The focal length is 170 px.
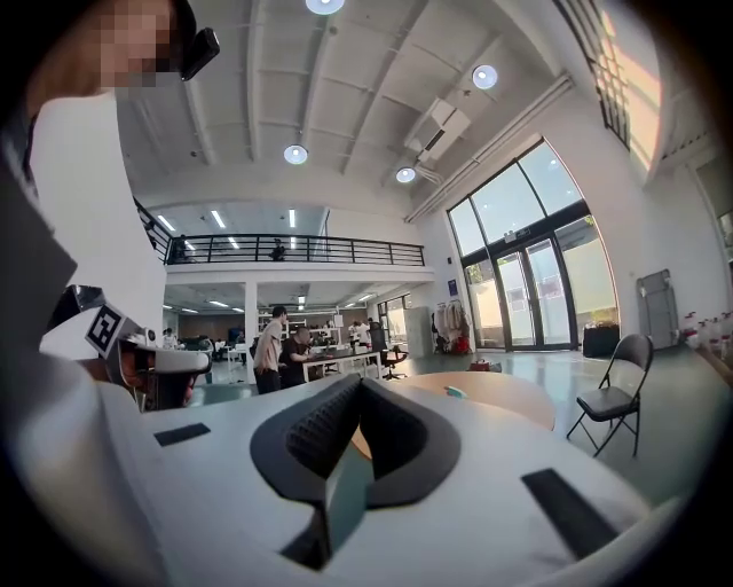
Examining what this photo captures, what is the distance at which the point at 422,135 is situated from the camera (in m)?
2.785

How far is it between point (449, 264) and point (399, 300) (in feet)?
9.558

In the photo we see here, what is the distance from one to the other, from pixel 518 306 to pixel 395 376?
3072 millimetres

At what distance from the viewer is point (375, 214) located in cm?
526.7

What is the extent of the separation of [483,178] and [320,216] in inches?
211.96

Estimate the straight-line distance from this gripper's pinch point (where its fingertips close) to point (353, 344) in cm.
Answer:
285.3

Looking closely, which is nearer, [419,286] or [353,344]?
[353,344]

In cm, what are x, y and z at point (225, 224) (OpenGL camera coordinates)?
(-545.4, 272.0, -558.4)

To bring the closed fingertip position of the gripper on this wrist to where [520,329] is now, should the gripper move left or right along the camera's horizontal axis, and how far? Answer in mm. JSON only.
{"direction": "right", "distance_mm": 3472}

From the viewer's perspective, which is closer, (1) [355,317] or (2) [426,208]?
(2) [426,208]

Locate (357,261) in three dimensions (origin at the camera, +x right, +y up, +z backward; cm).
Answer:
(-12.0, 83.7, -470.3)

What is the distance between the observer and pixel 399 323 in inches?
275.06

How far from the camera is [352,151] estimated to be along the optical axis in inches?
153.94

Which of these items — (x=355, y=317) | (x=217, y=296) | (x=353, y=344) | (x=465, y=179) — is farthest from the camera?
(x=355, y=317)

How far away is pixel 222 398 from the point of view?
7.759 ft

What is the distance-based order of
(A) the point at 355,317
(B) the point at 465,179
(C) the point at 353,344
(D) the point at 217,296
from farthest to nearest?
1. (A) the point at 355,317
2. (D) the point at 217,296
3. (B) the point at 465,179
4. (C) the point at 353,344

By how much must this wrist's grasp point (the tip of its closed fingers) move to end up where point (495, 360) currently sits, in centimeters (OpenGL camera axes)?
(276.3, -135.8, -283.7)

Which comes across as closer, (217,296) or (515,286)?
(515,286)

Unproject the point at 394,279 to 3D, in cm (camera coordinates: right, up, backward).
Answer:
(87.4, 36.1, -463.8)

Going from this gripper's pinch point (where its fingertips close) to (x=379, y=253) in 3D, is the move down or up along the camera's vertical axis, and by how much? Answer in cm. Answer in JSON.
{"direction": "up", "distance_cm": 115.7}

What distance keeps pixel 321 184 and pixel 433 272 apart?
4284 mm

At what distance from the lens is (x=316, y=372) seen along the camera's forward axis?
12.268ft

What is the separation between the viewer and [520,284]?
298.8 centimetres

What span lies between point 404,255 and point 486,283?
2.473 metres

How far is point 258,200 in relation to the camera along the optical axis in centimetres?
392.9

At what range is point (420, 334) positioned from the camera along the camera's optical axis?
16.645ft

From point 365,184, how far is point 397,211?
4.552 ft
